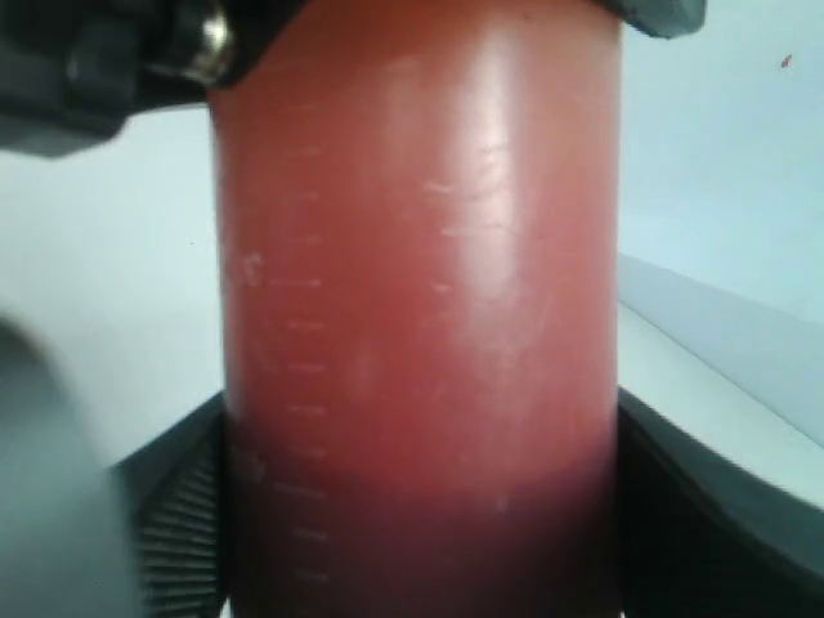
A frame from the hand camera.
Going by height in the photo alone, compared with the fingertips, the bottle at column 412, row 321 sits higher.
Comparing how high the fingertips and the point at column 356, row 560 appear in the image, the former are higher.
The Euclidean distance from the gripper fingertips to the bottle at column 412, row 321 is 0.051 m.
